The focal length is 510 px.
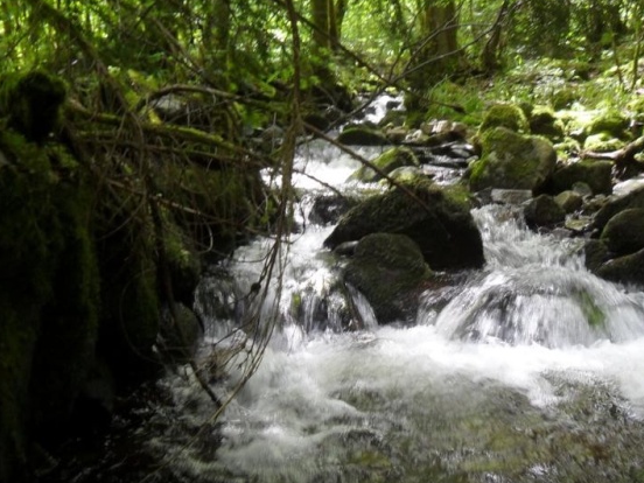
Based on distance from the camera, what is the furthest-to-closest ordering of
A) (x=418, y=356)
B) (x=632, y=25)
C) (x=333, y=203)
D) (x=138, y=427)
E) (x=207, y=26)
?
(x=333, y=203)
(x=632, y=25)
(x=418, y=356)
(x=138, y=427)
(x=207, y=26)

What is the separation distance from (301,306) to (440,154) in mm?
6731

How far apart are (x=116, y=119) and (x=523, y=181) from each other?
25.8ft

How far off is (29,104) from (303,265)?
4278 millimetres

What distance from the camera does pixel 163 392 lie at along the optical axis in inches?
149

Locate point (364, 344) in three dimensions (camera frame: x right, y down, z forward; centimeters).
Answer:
(45, 108, 527)

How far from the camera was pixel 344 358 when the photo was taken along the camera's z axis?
4.88 m

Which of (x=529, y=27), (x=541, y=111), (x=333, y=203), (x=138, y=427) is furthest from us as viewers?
(x=541, y=111)

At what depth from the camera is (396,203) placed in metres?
6.86

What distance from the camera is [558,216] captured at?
834cm

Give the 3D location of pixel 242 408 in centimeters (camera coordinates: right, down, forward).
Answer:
(-59, 124, 378)

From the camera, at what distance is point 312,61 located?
308 centimetres

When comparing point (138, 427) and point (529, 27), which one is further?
point (529, 27)

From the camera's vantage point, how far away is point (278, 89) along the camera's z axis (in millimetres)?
3266

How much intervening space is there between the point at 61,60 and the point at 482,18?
8.98 ft

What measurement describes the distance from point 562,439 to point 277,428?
1.92 meters

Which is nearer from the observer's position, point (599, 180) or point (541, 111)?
point (599, 180)

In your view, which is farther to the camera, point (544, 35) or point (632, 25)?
point (632, 25)

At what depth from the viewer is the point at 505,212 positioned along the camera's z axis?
8.60 m

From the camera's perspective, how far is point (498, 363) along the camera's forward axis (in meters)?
4.66

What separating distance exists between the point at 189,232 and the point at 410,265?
135 inches

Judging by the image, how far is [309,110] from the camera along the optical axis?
2911 mm

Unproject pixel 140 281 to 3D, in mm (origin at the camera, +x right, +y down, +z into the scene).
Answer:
(-1220, 282, 3580)
